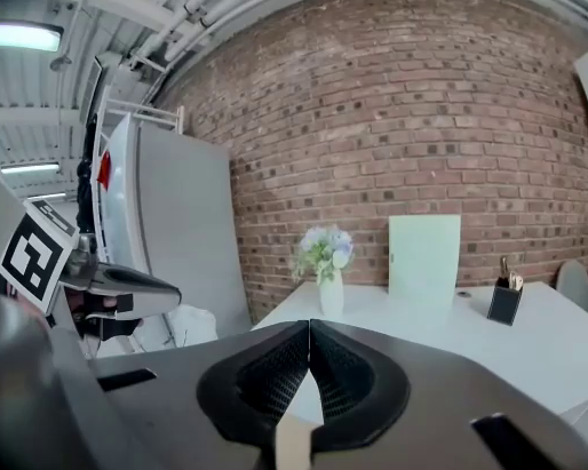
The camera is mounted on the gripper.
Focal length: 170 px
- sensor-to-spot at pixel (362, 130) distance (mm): 632
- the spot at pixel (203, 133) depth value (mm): 1045
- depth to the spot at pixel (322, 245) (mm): 445
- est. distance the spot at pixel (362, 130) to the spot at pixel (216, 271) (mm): 931
